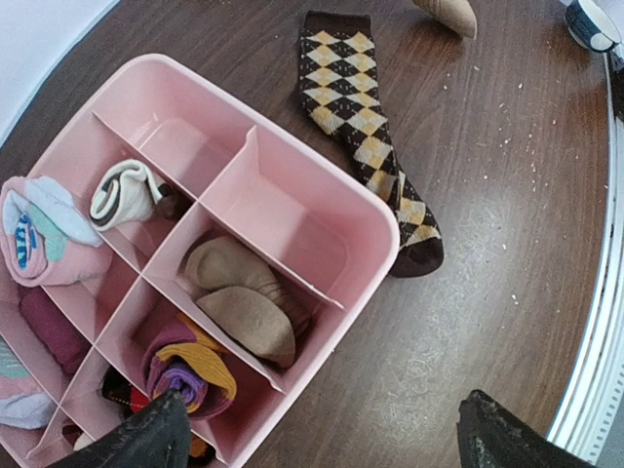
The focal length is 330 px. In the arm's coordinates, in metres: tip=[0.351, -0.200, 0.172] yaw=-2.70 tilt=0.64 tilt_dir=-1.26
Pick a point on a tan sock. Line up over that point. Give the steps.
Tan sock: pixel (221, 262)
Where the gripper would land: (309, 370)
Offset right in the picture ≈ -0.060 m
Offset up in the picture ≈ 0.065 m
Picture right, in the arm's axes = (cos(yaw), sin(yaw)) = (cos(-2.70), sin(-2.70)) = (-0.904, -0.427)
Picture up, in the arm's axes = (-sin(yaw), cos(yaw)) = (0.427, -0.904)
Move = offset right × picture right + offset up × picture up = -0.060 × (-0.904, -0.427) + 0.065 × (0.427, -0.904) = (0.082, -0.033) m
Goal = tip + move = (0.351, -0.200) + (0.082, -0.033) = (0.433, -0.233) m
Distance to move = √(0.082² + (-0.033)²) = 0.088 m
Lined up before the move (within 0.02 m)? 0.088 ≥ 0.02, so no
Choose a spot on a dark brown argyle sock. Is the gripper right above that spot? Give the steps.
Dark brown argyle sock: pixel (338, 85)
Where the gripper would land: (309, 370)
Offset right in the picture ≈ 0.027 m
Offset up in the picture ≈ 0.237 m
Picture right, in the arm's axes = (cos(yaw), sin(yaw)) = (cos(-2.70), sin(-2.70)) = (-0.904, -0.427)
Picture up, in the arm's axes = (-sin(yaw), cos(yaw)) = (0.427, -0.904)
Move = offset right × picture right + offset up × picture up = 0.027 × (-0.904, -0.427) + 0.237 × (0.427, -0.904) = (0.077, -0.226) m
Goal = tip + move = (0.351, -0.200) + (0.077, -0.226) = (0.428, -0.426) m
Distance to move = √(0.077² + (-0.226)²) = 0.239 m
Lined up (within 0.02 m)? 0.239 ≥ 0.02, so no
